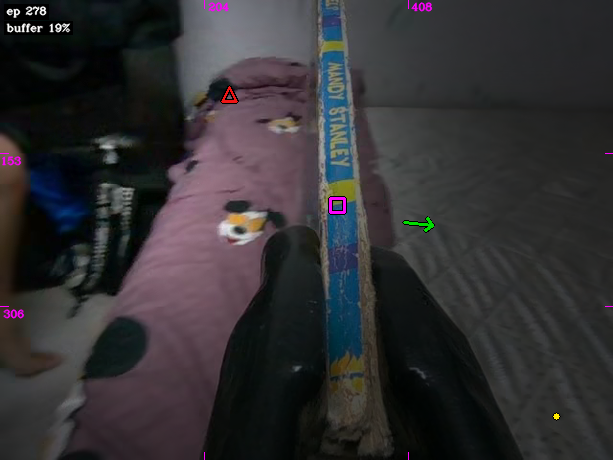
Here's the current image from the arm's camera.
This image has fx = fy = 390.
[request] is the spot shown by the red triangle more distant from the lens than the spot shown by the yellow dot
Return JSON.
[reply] {"estimate": true}
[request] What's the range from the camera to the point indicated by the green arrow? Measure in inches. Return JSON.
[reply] {"estimate_in": 29.5}
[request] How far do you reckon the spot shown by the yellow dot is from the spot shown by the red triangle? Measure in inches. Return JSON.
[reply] {"estimate_in": 43.9}
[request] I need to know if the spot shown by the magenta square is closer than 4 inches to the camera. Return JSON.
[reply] {"estimate": true}
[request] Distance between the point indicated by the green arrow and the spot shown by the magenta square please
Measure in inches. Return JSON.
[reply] {"estimate_in": 27.8}
